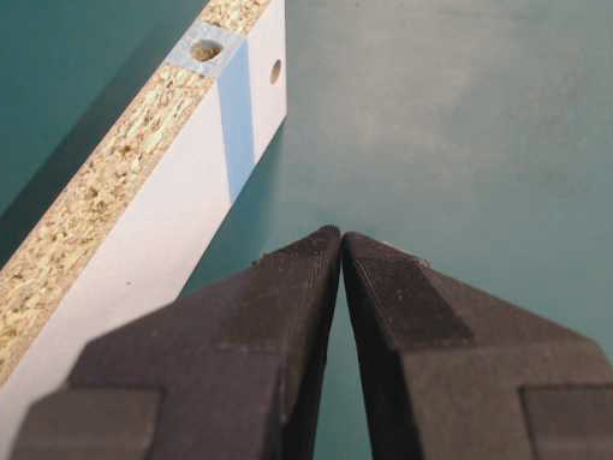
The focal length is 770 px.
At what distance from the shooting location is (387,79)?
225 mm

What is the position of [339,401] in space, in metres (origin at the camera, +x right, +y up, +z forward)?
(0.007, -0.039, 0.174)

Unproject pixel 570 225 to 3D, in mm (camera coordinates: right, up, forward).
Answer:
(67, 1, 193)

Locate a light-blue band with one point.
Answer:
[236, 113]

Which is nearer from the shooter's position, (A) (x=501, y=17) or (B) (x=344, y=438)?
(B) (x=344, y=438)

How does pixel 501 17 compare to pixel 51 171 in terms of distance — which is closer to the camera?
pixel 51 171

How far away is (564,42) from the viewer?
240 millimetres

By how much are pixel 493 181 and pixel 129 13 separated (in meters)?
0.12

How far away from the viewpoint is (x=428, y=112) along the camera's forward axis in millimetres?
218

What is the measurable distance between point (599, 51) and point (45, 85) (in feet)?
0.56

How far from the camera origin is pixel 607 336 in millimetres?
175

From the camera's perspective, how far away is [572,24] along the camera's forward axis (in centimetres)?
24.6

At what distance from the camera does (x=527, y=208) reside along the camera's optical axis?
0.643ft

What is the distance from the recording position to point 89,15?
0.24m

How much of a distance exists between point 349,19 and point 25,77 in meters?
0.10

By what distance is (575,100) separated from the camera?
0.735 feet

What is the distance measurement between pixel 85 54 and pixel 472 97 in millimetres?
115

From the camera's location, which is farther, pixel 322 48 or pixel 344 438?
pixel 322 48
